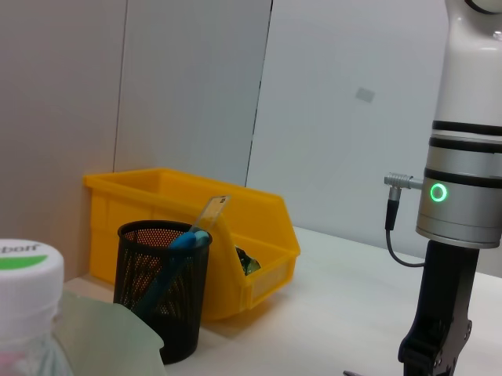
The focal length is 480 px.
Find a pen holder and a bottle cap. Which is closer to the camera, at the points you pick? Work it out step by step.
Pen holder: at (149, 266), depth ≈ 39.4 cm
Bottle cap: at (32, 265), depth ≈ 13.6 cm
Compare the depths: 13.6 < 39.4
Closer: bottle cap
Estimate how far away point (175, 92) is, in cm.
66.1
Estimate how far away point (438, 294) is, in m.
0.350
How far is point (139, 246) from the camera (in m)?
0.391
